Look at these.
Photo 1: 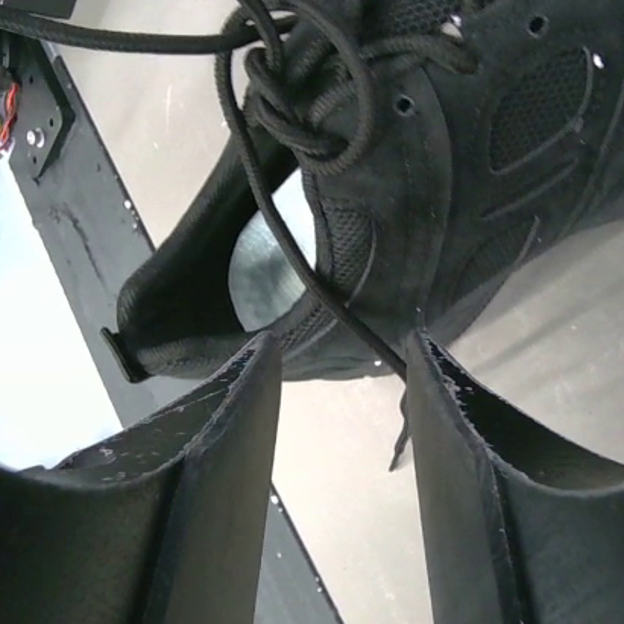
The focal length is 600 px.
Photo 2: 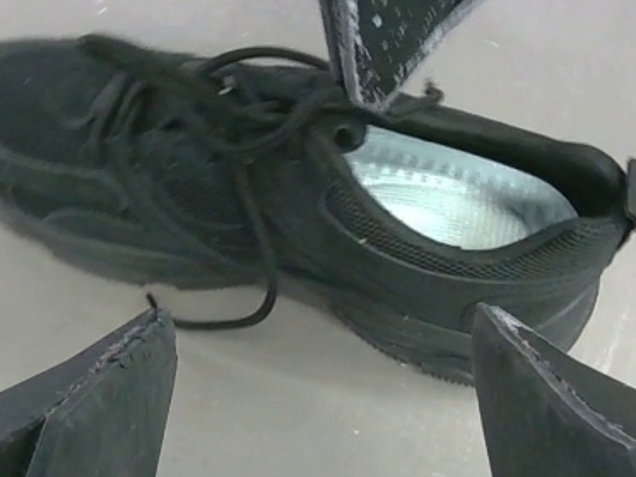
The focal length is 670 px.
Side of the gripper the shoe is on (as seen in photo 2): left
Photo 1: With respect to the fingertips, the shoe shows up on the right side of the frame.
